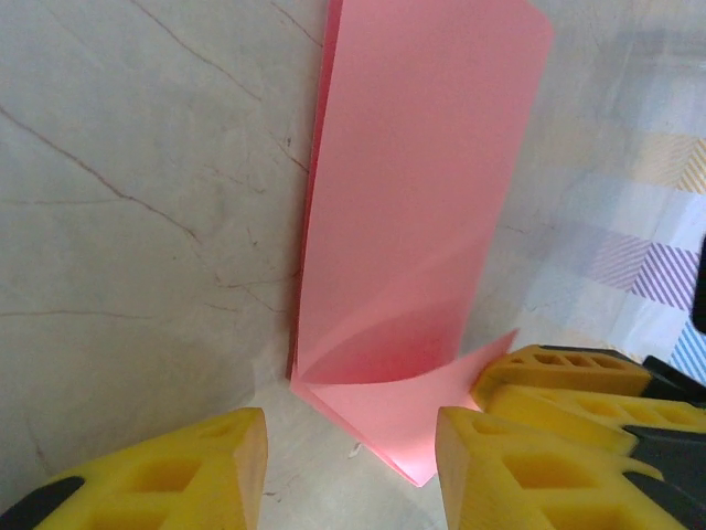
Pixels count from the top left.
1. Let me know the depth of pixel [308, 363]. Report lengths in inches.
4.4
2. what is distance of pixel [602, 129] to the camera
Report lengths in inches.
9.5
3. Which of pixel [537, 236] and pixel [474, 232] is at the front, depth-wise?
pixel [474, 232]
4. Would pixel [233, 377] be farther from the viewpoint than pixel [116, 458]?
Yes
5. Guess how far pixel [257, 433] is from the lens. Report lengths in inches.
3.3
6. Estimate, in the real 3D scene, the distance from pixel [116, 458] to pixel [233, 377]. Report lengths in inches.
1.2
